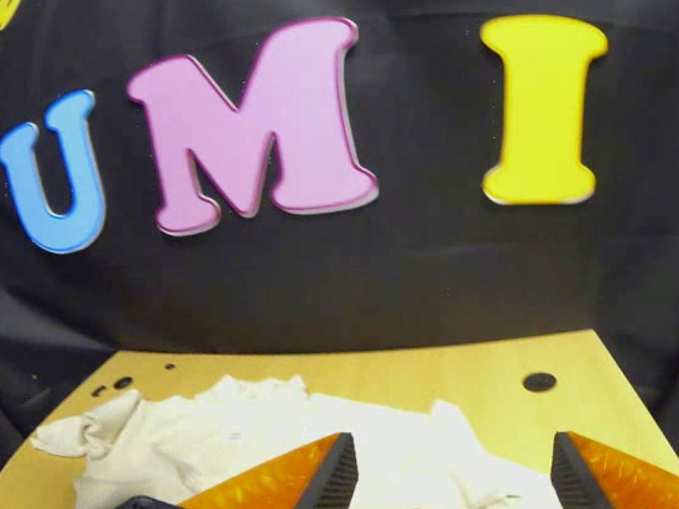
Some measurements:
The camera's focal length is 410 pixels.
From the camera's viewpoint, is the spot at pixel (668, 454) closer in than the spot at pixel (529, 394)? yep
Report the point-to-point distance between the spot at pixel (287, 373) and the spot at pixel (261, 126). ~467 mm
What is the depth value of the spot at pixel (261, 126)? ~518 mm
Is the spot at pixel (287, 373) more in the foreground than the spot at pixel (489, 168)? nope
What's the camera's distance to the spot at pixel (453, 283)? ~604 mm
